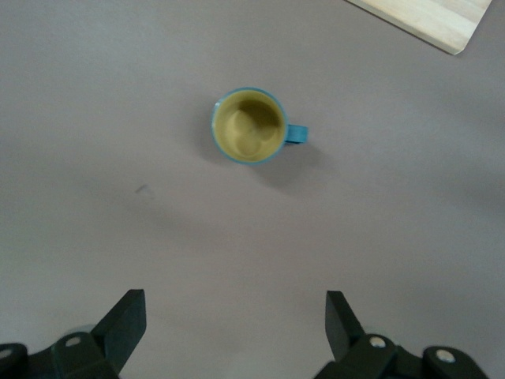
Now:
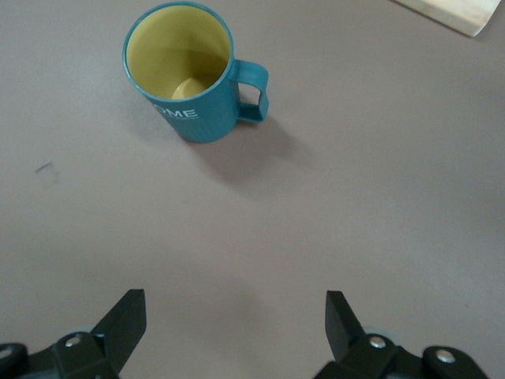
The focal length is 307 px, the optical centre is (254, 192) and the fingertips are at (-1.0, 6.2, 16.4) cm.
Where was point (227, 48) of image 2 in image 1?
[278, 109]
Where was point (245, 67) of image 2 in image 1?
[294, 130]
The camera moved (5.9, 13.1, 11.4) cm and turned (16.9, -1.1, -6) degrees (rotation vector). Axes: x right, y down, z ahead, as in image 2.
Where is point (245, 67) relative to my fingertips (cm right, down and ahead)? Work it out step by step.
In image 1: (294, 130)
Lens distortion: small
Without the rotation = (294, 130) rotated by (-16.9, 1.1, 6) degrees = (301, 226)
Parallax in y = 226 - 67 = 159 px
Pixels from centre = 226 - 192 = 34 px
Depth = (focal length * move down - pixels from centre * move ahead) / parallax = (307 * 13.1 - 34 * 11.4) / 159 = (4021.7 - 387.6) / 159 = 3634.1 / 159 = 22.9 cm
Right of the camera = (x - centre x) * depth / focal length = (245 - 254) * 22.9 / 307 = -0.7 cm
Down from the camera = (y - centre y) * depth / focal length = (67 - 192) * 22.9 / 307 = -9.3 cm
From the fingertips = (right, down, depth) - fingertips = (-0.7, -9.3, 22.9) - (-1.0, 6.2, 16.4) = (0.3, -15.5, 6.5) cm
Between the fingers? no
